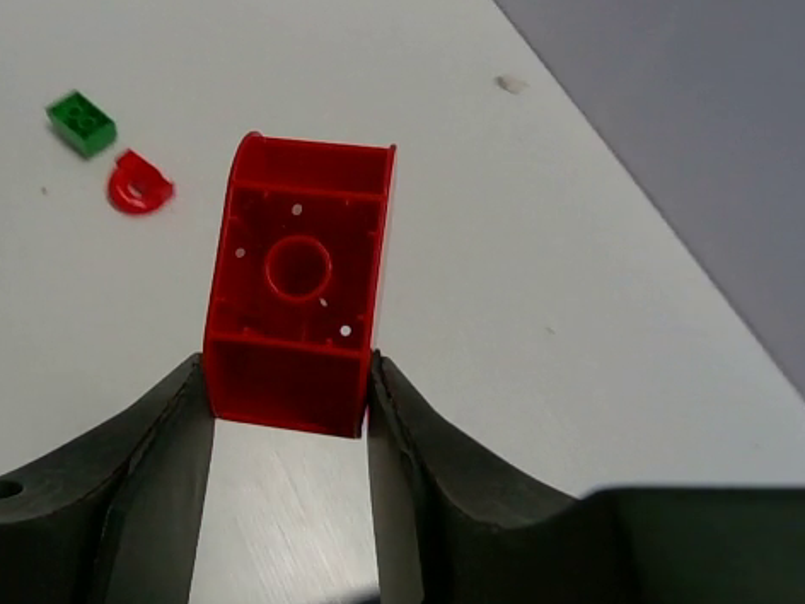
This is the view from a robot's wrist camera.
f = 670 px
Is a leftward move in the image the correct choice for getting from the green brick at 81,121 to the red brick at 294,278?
no
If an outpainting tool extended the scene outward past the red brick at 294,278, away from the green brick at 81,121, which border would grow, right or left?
right
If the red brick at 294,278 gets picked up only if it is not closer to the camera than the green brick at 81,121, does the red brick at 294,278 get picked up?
no
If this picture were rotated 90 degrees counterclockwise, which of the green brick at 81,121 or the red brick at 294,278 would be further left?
the green brick
